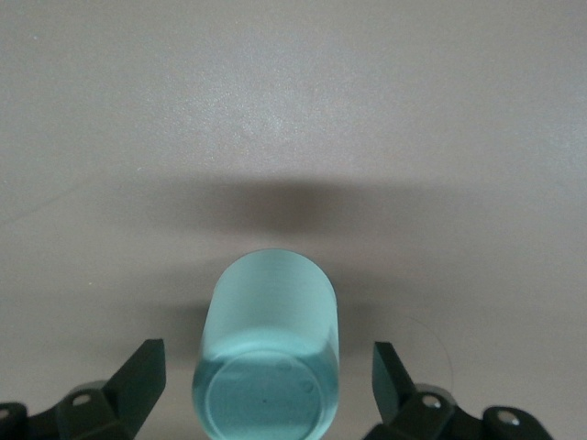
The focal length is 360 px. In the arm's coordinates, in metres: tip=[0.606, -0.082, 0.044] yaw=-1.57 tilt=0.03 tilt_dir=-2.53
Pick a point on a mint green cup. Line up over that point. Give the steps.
Mint green cup: pixel (266, 353)
Spot straight below the gripper: (272, 350)
Offset right in the picture ≈ -0.001 m
Offset up in the picture ≈ 0.018 m
Picture right, in the arm's axes = (cos(yaw), sin(yaw)) = (cos(-1.57), sin(-1.57)) = (0.001, -1.000)
Picture up, in the arm's axes = (-sin(yaw), cos(yaw)) = (1.000, 0.001)
Move = offset right × picture right + offset up × picture up = -0.001 × (0.001, -1.000) + 0.018 × (1.000, 0.001) = (0.018, 0.001) m
Target = tip + move = (0.606, -0.082) + (0.018, 0.001) = (0.624, -0.081) m
Length of the move = √(0.018² + 0.001²) = 0.018 m
Lined up already (within 0.02 m)? 0.018 < 0.02, so yes
